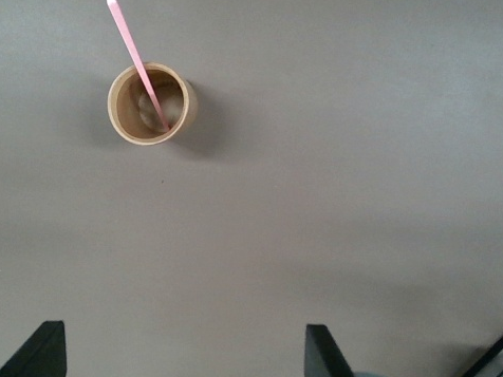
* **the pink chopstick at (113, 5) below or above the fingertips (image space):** above
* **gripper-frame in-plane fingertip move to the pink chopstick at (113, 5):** left: 7.0 cm, up: 18.3 cm
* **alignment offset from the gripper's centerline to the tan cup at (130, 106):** left: 8.5 cm, up: 11.4 cm
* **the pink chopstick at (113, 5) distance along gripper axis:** 18.7 cm
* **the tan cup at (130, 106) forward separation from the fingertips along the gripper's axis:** 32.5 cm
